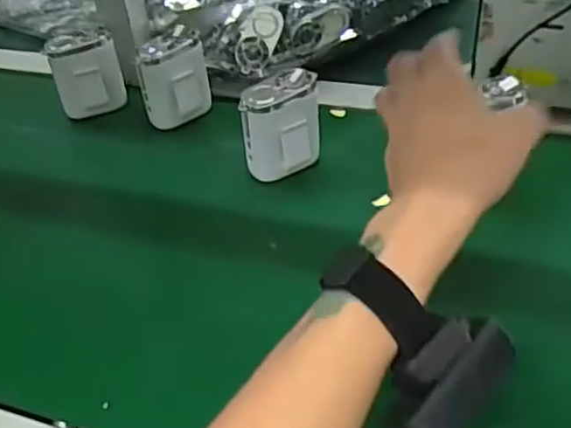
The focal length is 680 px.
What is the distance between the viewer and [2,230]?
58.1 cm

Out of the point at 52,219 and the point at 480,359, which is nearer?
the point at 480,359

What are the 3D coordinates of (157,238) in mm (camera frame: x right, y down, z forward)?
(-139, 27, 730)

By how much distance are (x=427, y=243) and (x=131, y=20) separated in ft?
1.600

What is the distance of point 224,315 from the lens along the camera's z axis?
79.8 centimetres

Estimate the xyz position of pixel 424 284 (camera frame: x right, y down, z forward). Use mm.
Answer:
(67, 34, 330)

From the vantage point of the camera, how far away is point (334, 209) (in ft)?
2.077

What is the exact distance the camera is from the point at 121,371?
2.203 feet

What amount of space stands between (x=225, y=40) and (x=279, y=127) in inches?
6.56

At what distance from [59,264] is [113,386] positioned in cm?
13.5

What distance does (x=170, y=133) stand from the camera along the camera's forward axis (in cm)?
70.3

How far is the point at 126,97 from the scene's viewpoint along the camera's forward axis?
715mm

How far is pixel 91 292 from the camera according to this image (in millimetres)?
653

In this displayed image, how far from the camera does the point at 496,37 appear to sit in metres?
0.618

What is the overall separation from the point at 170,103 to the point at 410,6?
0.290 metres

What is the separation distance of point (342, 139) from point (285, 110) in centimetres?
9.7

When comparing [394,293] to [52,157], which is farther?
[52,157]

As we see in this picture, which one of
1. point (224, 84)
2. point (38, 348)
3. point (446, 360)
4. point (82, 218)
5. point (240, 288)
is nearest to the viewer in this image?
point (446, 360)

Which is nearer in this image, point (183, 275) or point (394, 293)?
point (394, 293)

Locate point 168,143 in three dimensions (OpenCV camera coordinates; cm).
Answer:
(-12.2, -7.3, 70.1)

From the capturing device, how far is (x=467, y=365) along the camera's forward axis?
318 mm

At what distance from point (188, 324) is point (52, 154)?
9.47 inches

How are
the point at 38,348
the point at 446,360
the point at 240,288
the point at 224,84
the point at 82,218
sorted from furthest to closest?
1. the point at 240,288
2. the point at 224,84
3. the point at 82,218
4. the point at 38,348
5. the point at 446,360
